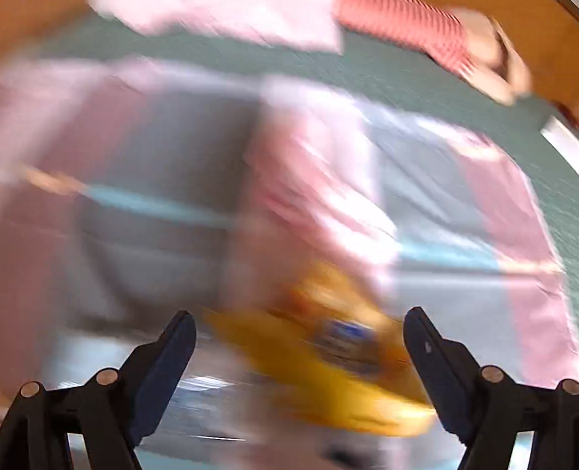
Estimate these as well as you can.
### Using depth, how far is pixel 306,25 from the yellow snack bag near 331,357?
57.6 cm

### Using depth, how far is pixel 276,455 from pixel 326,17?
70.2 cm

### Using depth, how far is pixel 333,319 from pixel 241,247?
11.4 cm

### Using depth, how far is pixel 81,170 from pixel 462,363?
32.9 cm

### Along the viewing direction, how far away is pixel 306,25?
48.9 cm

